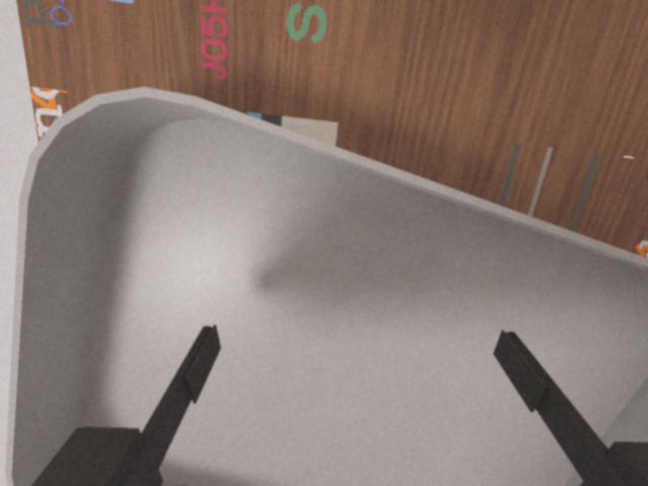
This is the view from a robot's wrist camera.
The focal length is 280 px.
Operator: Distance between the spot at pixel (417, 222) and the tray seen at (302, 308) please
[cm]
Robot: About 6.5 cm apart.
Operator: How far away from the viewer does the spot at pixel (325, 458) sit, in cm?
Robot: I'd say 15.5 cm.
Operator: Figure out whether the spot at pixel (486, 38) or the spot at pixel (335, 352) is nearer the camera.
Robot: The spot at pixel (486, 38), it seems.
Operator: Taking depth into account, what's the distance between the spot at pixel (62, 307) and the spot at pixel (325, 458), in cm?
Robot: Just about 14.6 cm.
